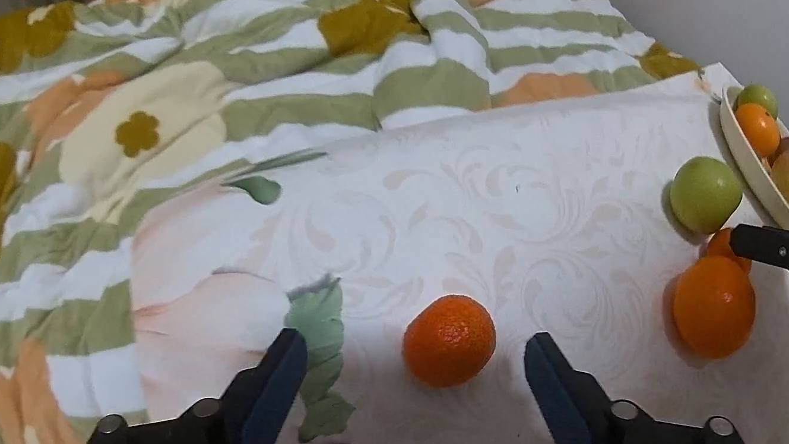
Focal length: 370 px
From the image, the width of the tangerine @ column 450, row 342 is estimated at 4 cm.
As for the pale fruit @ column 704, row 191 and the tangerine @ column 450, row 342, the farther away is the pale fruit.
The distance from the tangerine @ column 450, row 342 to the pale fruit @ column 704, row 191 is 18 cm.
